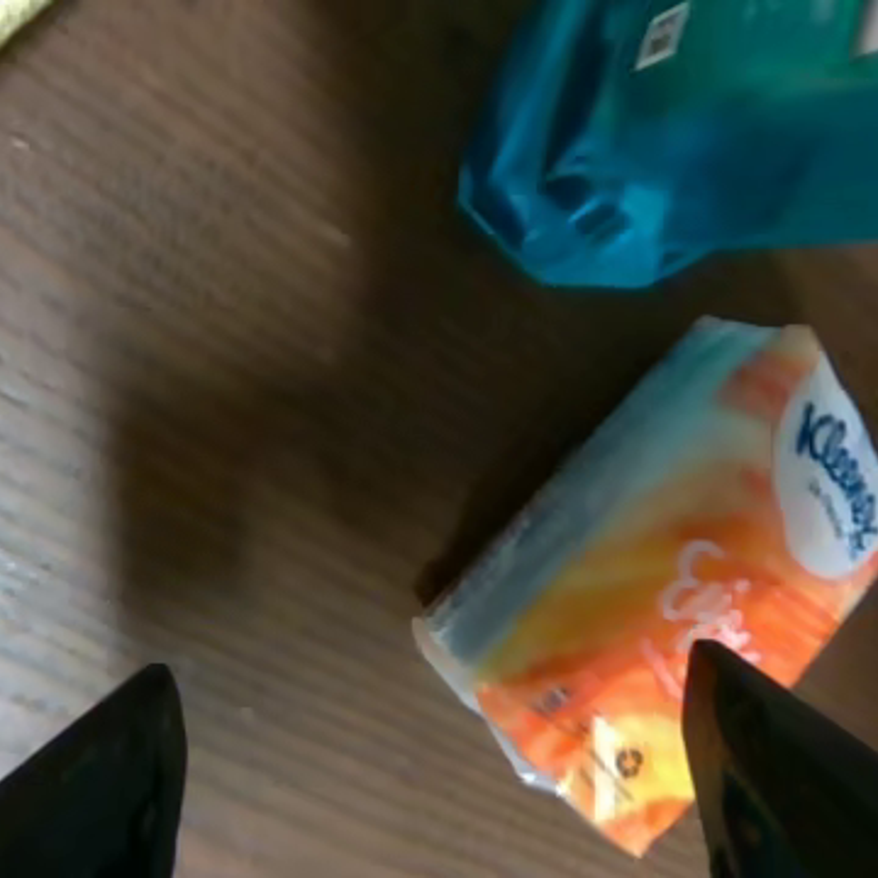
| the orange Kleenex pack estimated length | 77 millimeters |
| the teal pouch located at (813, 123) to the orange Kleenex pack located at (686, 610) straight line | 75 millimeters |
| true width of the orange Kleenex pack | 53 millimeters |
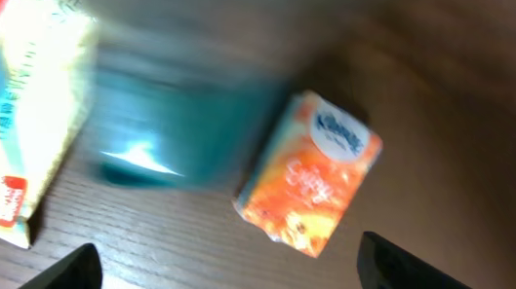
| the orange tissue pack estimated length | 79 millimeters |
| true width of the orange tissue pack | 54 millimeters |
